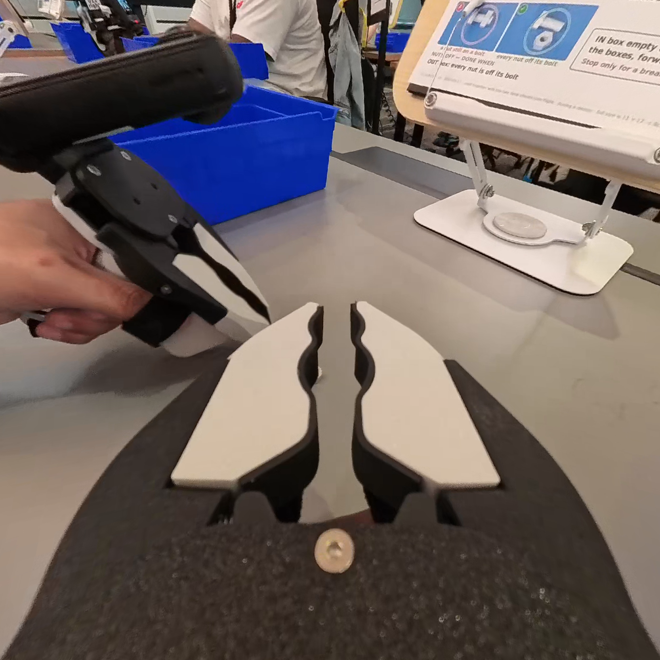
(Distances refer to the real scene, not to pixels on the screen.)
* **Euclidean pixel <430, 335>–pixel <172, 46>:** 23.3 centimeters.
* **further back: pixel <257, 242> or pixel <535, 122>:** Pixel <257, 242>.
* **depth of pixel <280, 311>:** 28.4 centimeters.
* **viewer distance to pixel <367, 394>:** 8.2 centimeters.
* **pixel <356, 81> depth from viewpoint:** 118.8 centimeters.
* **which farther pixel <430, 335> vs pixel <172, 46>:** Pixel <430, 335>.
